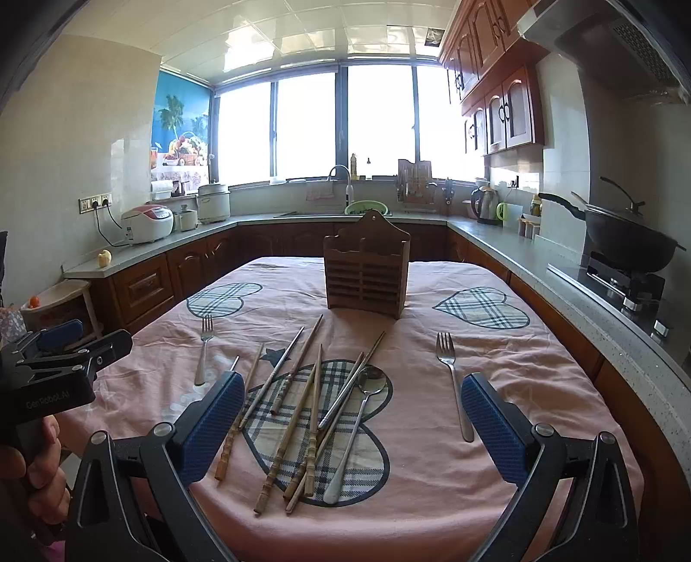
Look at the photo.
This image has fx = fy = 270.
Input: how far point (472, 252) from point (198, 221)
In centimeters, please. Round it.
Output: About 175cm.
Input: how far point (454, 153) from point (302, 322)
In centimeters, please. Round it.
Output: About 205cm.
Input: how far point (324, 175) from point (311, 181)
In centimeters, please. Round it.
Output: About 14cm.
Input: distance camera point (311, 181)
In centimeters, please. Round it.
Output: I'd say 192cm.
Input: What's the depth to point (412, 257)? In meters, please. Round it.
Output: Somewhere near 1.54m.
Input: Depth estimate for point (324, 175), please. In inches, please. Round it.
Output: 78in or so.
